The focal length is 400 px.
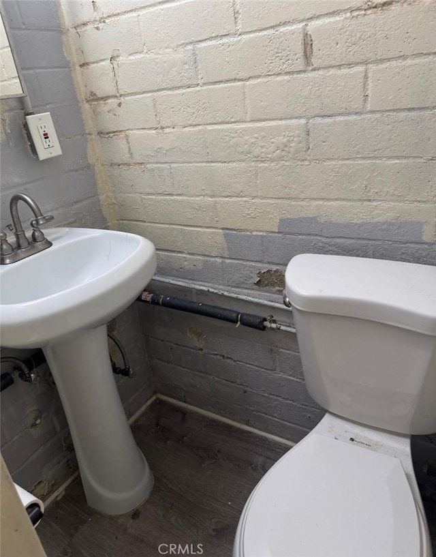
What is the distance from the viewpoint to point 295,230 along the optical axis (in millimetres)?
1103

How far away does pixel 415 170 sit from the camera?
901 mm

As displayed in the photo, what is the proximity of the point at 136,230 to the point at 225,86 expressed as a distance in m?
0.60

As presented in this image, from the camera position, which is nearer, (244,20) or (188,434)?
(244,20)

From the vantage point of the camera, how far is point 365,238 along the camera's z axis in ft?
3.35

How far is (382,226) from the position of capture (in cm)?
99

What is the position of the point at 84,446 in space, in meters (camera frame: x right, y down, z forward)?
(-0.41, 0.51, 1.22)

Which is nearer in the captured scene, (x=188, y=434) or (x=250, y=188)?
(x=250, y=188)

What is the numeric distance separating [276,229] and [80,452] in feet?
2.96

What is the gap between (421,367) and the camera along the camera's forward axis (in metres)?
0.85

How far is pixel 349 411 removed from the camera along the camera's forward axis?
100 cm

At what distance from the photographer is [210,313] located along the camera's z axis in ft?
4.27

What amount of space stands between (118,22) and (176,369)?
1.20 m

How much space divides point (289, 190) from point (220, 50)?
0.39 meters

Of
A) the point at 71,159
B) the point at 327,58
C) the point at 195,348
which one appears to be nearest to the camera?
the point at 327,58

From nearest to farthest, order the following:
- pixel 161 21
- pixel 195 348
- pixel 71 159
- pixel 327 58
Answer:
pixel 327 58 < pixel 161 21 < pixel 71 159 < pixel 195 348

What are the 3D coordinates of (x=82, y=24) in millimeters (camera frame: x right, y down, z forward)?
(-398, -745, 1173)

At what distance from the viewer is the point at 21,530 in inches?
18.7

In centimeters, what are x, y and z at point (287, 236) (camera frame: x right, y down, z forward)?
(20, -12, 112)

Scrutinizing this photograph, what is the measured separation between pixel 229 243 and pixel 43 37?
794mm

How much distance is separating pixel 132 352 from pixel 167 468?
0.45m

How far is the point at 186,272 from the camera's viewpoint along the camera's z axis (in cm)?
138

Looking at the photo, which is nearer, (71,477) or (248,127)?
(248,127)
